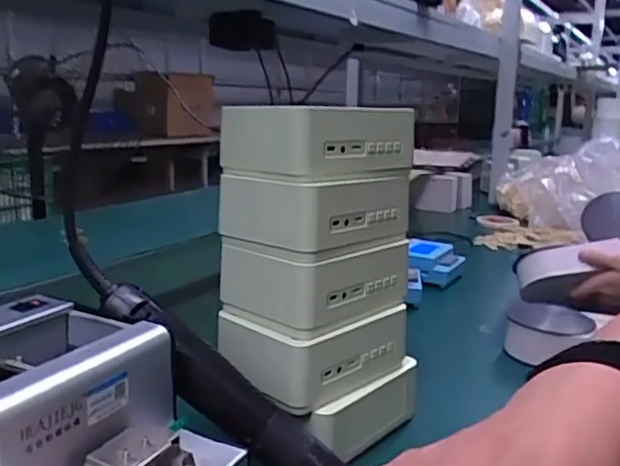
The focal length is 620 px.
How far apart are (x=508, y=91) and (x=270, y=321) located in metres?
1.236

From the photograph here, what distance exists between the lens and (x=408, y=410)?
552mm

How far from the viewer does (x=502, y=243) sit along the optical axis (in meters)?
1.237

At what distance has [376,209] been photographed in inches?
19.66

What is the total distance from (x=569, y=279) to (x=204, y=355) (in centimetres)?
56.9

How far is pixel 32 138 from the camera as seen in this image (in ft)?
6.029

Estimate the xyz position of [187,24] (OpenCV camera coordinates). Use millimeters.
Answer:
(-205, -348, 1030)

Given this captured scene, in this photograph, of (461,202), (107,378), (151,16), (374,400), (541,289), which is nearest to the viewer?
(107,378)

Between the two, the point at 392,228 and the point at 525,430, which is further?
the point at 392,228

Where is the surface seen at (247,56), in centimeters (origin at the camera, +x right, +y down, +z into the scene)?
(-10.7, -30.3, 106.1)

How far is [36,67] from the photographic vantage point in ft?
5.435

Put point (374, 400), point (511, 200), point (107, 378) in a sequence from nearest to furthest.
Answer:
point (107, 378), point (374, 400), point (511, 200)

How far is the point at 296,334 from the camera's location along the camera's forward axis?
45.9cm

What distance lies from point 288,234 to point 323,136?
7.5 cm

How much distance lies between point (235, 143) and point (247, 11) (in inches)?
19.36

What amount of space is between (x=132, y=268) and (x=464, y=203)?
2.996 ft

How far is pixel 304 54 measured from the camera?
157.4 cm

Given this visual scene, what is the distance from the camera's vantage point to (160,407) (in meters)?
0.385

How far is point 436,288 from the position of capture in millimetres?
937

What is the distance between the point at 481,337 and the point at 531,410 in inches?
20.92

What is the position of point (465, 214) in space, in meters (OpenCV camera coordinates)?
(0.414, -0.050, 1.647)

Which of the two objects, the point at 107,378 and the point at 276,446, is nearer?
the point at 107,378

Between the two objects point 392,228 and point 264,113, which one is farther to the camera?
point 392,228
